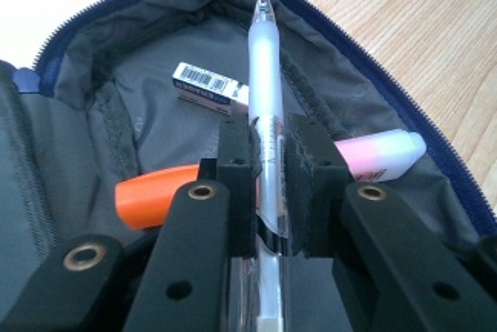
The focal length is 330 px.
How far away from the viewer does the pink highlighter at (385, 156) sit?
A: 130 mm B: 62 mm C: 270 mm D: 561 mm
A

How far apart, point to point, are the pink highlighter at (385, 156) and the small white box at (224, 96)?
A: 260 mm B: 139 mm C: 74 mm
C

